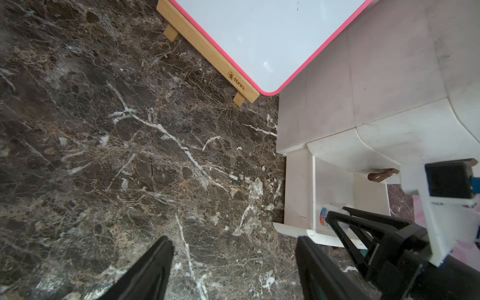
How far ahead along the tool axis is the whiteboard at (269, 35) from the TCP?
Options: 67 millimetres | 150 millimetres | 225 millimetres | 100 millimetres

225 millimetres

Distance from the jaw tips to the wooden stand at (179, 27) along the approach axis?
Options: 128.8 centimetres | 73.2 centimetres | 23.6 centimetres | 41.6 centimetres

23.6 centimetres

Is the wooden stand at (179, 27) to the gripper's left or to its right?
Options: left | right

left

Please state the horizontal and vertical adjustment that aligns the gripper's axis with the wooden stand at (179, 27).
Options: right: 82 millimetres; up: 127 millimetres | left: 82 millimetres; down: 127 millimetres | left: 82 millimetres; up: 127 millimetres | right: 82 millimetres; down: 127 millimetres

left: 82 millimetres; up: 127 millimetres

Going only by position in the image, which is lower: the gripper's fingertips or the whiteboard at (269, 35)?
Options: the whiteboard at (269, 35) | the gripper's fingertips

the gripper's fingertips

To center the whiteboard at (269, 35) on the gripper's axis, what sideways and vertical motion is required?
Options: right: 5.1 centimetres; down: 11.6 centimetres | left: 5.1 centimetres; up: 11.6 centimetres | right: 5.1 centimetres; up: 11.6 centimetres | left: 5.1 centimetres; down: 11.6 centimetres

right: 5.1 centimetres; up: 11.6 centimetres

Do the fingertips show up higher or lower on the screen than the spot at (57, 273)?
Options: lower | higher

higher

